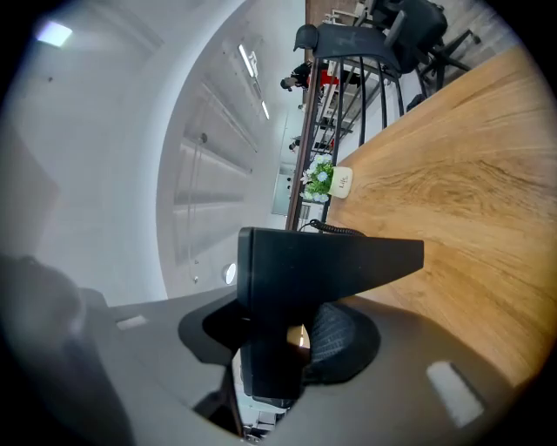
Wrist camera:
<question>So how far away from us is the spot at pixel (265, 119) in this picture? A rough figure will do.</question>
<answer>457 cm</answer>
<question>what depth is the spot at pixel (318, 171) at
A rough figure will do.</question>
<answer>47 cm</answer>
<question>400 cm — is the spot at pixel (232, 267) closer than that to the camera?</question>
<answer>yes</answer>
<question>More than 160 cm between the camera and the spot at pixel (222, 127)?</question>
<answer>yes</answer>
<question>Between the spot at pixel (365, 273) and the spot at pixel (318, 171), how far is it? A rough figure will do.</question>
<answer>45 cm</answer>
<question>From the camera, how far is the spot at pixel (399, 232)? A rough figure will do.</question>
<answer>20 cm</answer>
